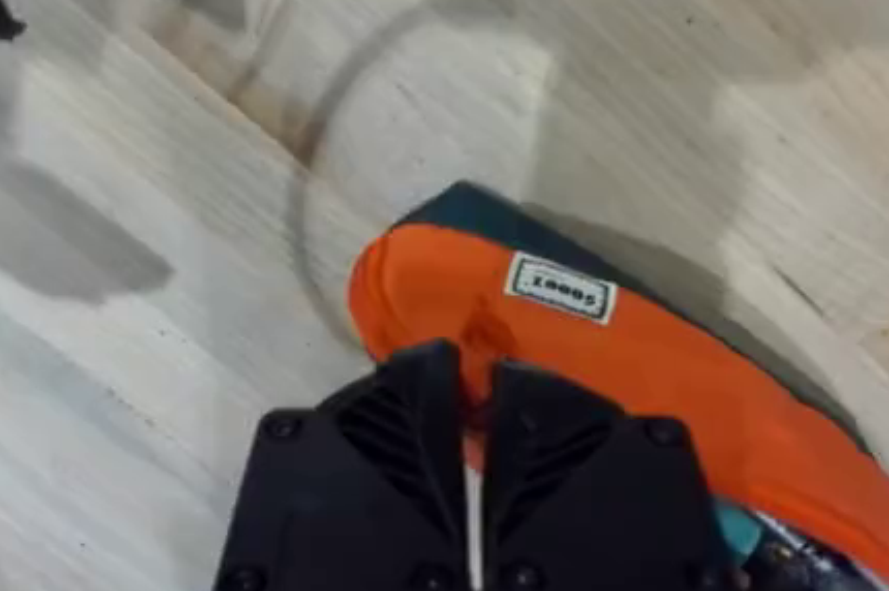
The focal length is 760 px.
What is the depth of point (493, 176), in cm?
28.6
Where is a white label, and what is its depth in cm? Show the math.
Position in the image: (538, 280)
Edges: (510, 271), (612, 304)
Span in pixels = √((612 − 510)² + (304 − 271)²) = 107 px
Physical span ≈ 3.6 cm
Distance from the camera = focal length × physical span ÷ span in pixels = 760 × 3.6 ÷ 107 = 25.6 cm
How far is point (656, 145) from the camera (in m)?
0.277
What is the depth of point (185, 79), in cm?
28.4
